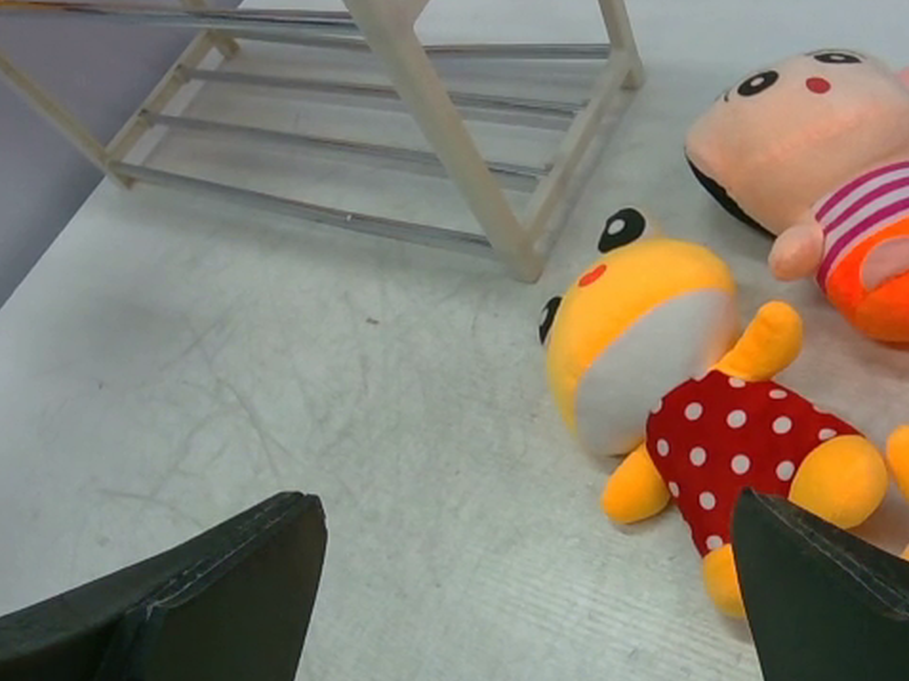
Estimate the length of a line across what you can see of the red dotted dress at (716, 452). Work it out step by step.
Real size ≈ 7.0 cm
Endpoints: (668, 491), (793, 393)
Apparent size = √((793 - 668)² + (491 - 393)²) = 159 px
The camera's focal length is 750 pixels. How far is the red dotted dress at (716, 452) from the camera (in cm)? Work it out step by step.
Depth = focal length · real size / apparent size = 750 · 7.0 / 159 = 33.0 cm
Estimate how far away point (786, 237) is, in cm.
36.2
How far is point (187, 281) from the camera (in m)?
0.597
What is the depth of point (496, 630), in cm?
38.2
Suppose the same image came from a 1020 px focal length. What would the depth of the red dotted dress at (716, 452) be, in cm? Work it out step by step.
Depth = focal length · real size / apparent size = 1020 · 7.0 / 159 = 44.9 cm
